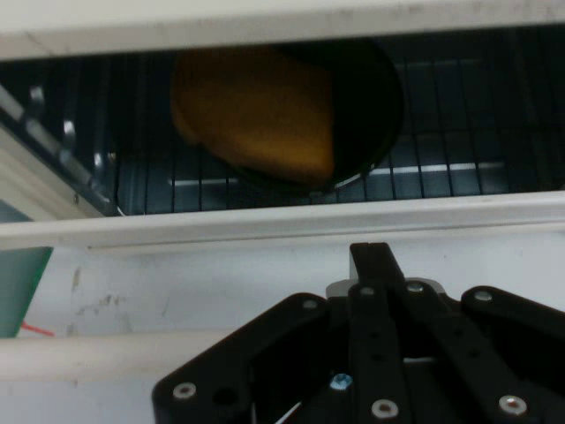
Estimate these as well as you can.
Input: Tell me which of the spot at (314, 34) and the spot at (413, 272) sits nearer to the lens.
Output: spot at (314, 34)
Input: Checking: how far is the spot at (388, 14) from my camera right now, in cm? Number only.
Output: 19.3
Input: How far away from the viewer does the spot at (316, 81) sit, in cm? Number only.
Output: 44.2
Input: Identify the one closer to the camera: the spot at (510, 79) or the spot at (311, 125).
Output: spot at (311, 125)
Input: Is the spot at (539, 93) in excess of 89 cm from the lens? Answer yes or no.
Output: No.
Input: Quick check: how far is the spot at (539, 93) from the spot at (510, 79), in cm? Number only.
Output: 3.0
